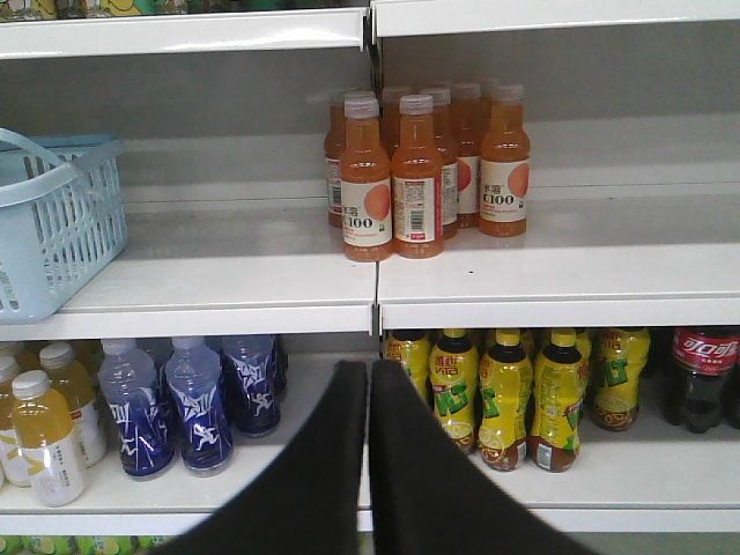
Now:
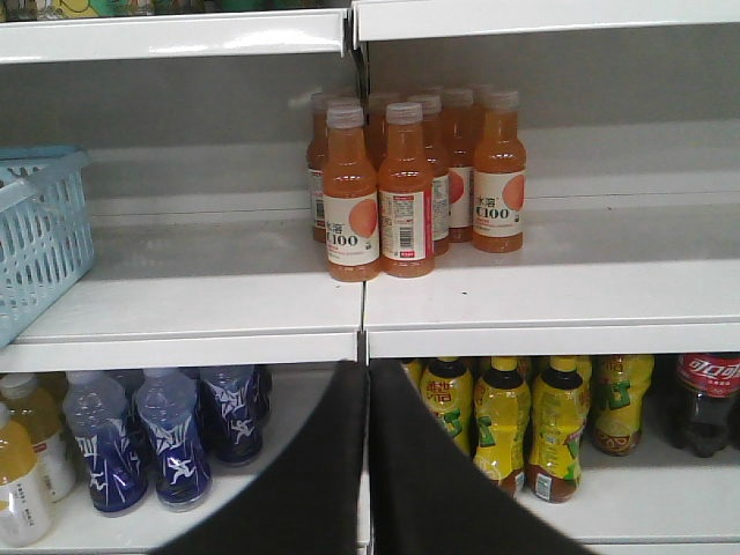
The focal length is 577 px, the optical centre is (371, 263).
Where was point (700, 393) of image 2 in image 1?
[694, 371]
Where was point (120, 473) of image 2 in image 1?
[149, 439]
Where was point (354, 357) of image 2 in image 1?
[368, 328]
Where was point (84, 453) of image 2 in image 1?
[117, 420]
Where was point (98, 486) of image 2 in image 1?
[129, 451]
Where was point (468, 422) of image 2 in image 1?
[474, 395]
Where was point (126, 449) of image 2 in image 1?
[155, 417]
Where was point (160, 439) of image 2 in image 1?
[187, 408]
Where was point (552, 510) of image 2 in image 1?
[552, 481]
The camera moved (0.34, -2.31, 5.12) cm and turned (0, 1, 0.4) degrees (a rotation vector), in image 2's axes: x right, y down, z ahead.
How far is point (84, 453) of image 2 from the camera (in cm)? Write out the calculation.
In image 1: (117, 420)
Lens distortion: small
With the camera's turn undone = (117, 420) rotated by (0, -1, -0.4) degrees = (106, 423)
Shift in y = 423 − 453 = -30 px
Pixels from centre = 423 − 263 = 160 px
Depth = (focal length × move down − pixels from centre × move ahead) ÷ shift = (577 × (-2.31) − 160 × 5.12) ÷ (-30) = (-1332.87 − 819.2) ÷ (-30) = -2152.07 ÷ (-30) = 71.7 cm
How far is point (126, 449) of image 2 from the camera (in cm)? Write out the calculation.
In image 1: (155, 417)
Lens distortion: small
With the camera's turn undone = (155, 417) rotated by (0, -1, -0.4) degrees = (145, 420)
Shift in y = 420 − 449 = -29 px
Pixels from centre = 420 − 263 = 157 px
Depth = (focal length × move down − pixels from centre × move ahead) ÷ shift = (577 × (-2.31) − 157 × 5.12) ÷ (-29) = (-1332.87 − 803.84) ÷ (-29) = -2136.71 ÷ (-29) = 73.7 cm
